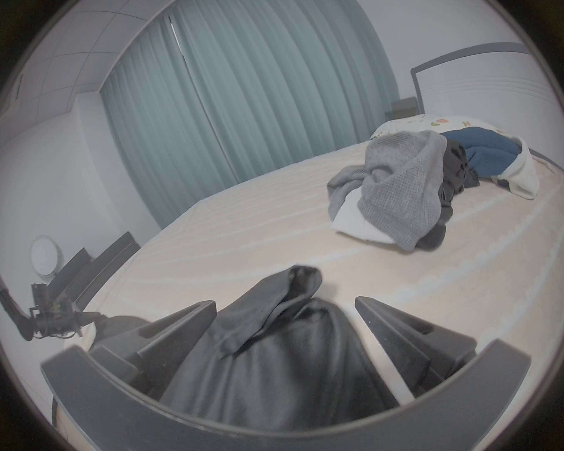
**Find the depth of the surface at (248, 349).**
118 millimetres

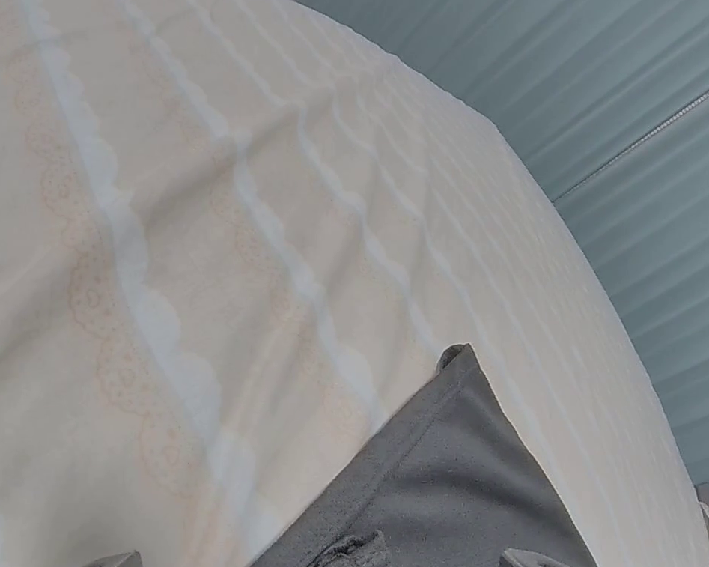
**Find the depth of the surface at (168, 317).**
129 millimetres

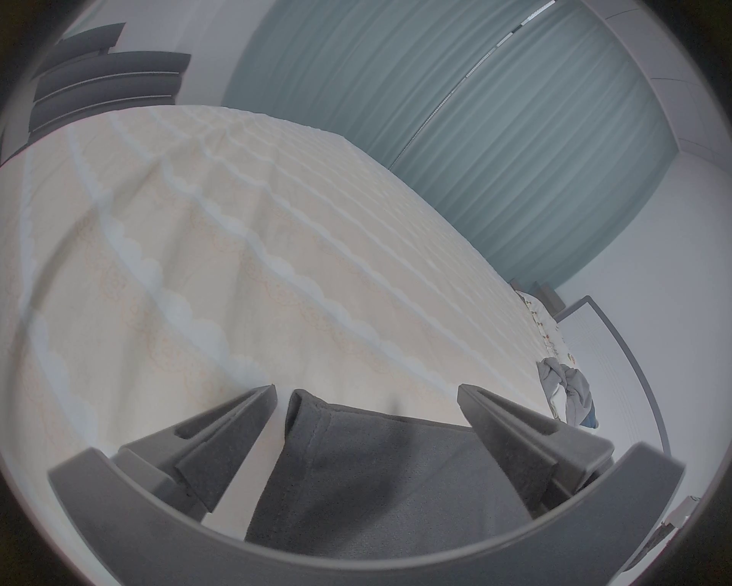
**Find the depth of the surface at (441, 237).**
577 millimetres

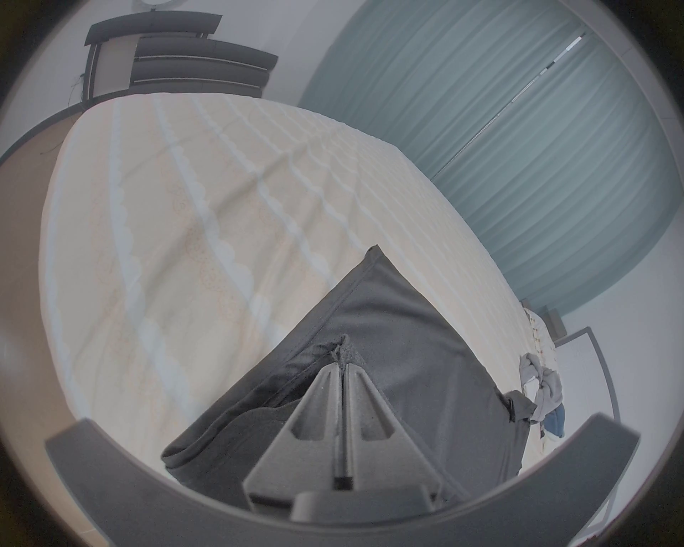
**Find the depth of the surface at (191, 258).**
117 millimetres

